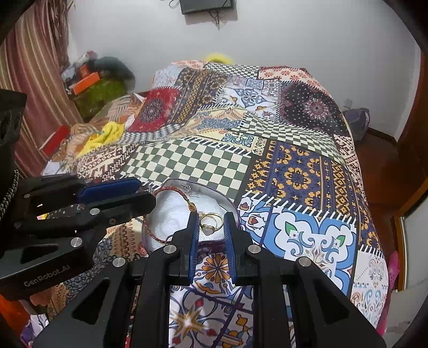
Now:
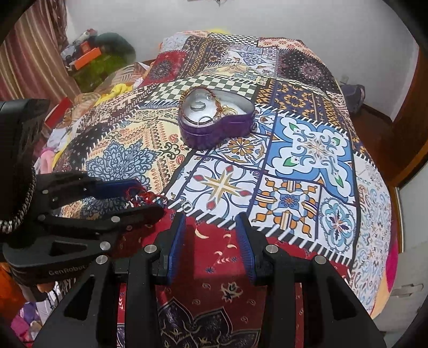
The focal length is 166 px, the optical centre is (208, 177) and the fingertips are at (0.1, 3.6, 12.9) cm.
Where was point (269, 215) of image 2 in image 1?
out of view
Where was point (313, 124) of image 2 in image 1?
[316, 219]
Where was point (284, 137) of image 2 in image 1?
[274, 249]
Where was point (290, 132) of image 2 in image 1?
[284, 239]
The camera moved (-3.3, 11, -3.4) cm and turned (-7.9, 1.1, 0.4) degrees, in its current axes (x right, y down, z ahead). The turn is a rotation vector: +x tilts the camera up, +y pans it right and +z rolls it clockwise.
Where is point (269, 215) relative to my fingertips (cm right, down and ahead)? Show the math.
In image 1: out of view, so can't triangulate
Depth by eye ≈ 12.7 cm
Right of the camera ≈ 5.0 cm
Down from the camera ≈ 3.1 cm
Offset = (right, down, depth) − fingertips = (5.0, 3.1, 12.7) − (0.1, 3.6, 12.9) = (4.9, -0.5, -0.2) cm
Would the fingertips close on that exact spot? maybe
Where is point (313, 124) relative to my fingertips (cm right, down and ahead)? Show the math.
In image 1: (316, 219)
Lens distortion: too large to triangulate
Depth by eye ≈ 21.3 cm
Right of the camera ≈ 16.5 cm
Down from the camera ≈ -8.3 cm
Offset = (right, down, depth) − fingertips = (16.5, -8.3, 21.3) − (0.1, 3.6, 12.9) = (16.4, -11.9, 8.4) cm
Would the fingertips close on that exact spot? no
